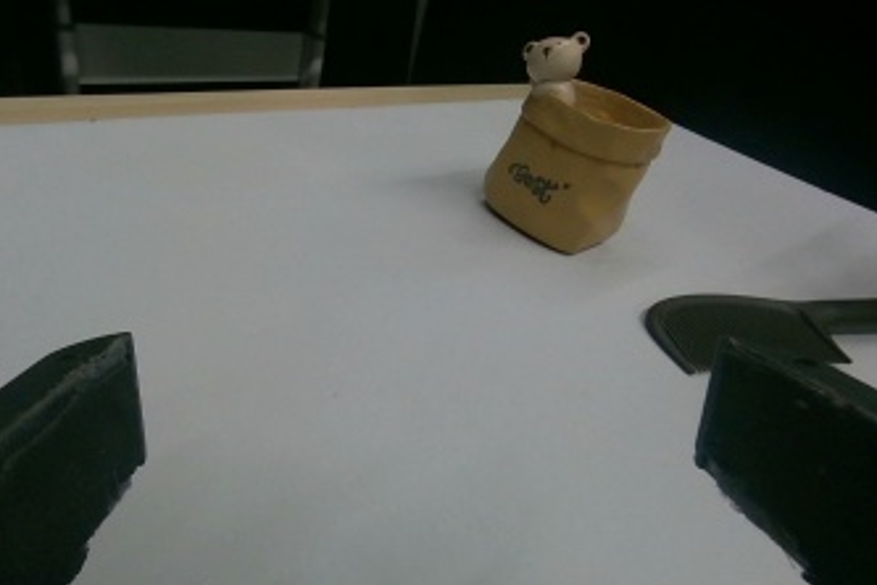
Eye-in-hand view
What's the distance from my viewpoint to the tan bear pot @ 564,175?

About 30.8 cm

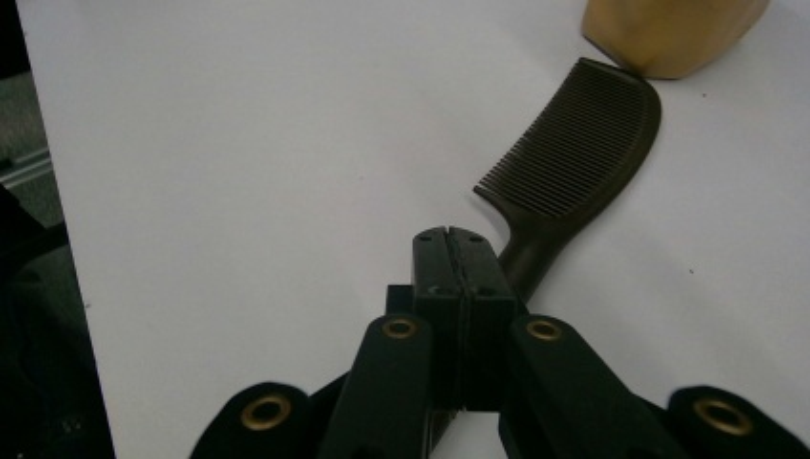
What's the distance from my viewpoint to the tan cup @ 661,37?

About 18.9 cm

